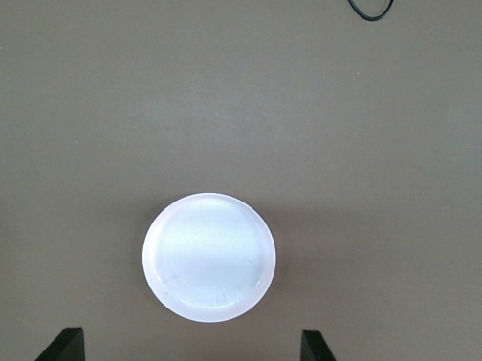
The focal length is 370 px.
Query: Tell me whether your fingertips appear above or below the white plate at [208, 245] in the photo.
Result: below
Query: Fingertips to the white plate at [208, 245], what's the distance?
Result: ~0.366 m
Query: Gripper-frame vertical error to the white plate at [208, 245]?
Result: down by 0.041 m
